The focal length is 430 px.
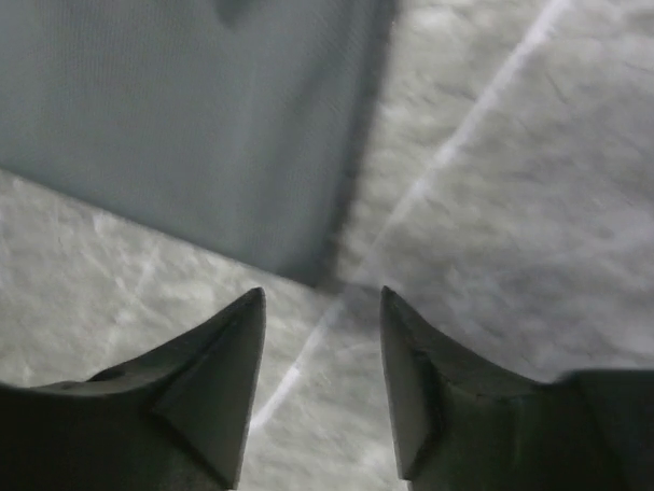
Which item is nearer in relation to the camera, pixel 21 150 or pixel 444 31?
pixel 444 31

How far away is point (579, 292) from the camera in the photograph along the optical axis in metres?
0.14

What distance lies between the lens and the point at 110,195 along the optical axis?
0.18 meters

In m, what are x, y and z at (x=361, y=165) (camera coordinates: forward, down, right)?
(0.147, -0.028, 0.012)

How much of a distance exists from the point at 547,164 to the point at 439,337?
0.235 feet

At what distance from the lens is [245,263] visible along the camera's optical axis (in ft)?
0.57

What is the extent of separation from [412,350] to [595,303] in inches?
3.47

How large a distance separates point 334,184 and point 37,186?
137 mm

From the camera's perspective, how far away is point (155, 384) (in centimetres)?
6.8

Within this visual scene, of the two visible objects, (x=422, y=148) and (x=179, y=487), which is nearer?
(x=179, y=487)

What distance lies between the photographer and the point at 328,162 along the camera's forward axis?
0.15 metres

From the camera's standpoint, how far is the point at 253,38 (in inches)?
5.62

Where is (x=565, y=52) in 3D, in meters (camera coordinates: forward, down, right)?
(0.120, -0.056, 0.069)

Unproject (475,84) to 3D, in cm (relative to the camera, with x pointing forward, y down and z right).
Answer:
(12.9, -5.0, 4.6)

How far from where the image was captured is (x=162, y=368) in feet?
0.26

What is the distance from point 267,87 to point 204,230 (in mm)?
62

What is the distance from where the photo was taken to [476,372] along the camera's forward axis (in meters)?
0.08

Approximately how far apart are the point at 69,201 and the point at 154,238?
0.144 feet

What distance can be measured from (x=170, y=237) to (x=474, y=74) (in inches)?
5.16

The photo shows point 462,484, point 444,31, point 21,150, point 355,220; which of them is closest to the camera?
point 462,484

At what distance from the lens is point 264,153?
0.509ft

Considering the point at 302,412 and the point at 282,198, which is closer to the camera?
the point at 282,198

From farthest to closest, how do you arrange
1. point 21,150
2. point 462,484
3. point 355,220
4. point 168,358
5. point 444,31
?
point 21,150 → point 355,220 → point 444,31 → point 168,358 → point 462,484
